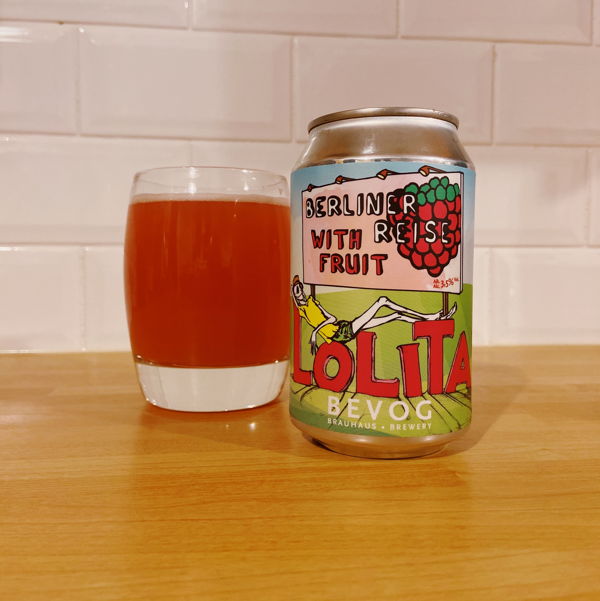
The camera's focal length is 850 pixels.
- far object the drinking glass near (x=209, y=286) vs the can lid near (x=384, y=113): drinking glass
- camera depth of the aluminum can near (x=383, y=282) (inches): 10.9
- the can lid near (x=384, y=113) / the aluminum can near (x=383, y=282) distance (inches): 2.2
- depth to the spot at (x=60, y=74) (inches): 19.3
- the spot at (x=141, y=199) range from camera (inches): 14.0
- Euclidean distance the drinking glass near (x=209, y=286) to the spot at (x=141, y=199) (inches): 2.0
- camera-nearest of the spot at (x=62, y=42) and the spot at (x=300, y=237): spot at (x=300, y=237)
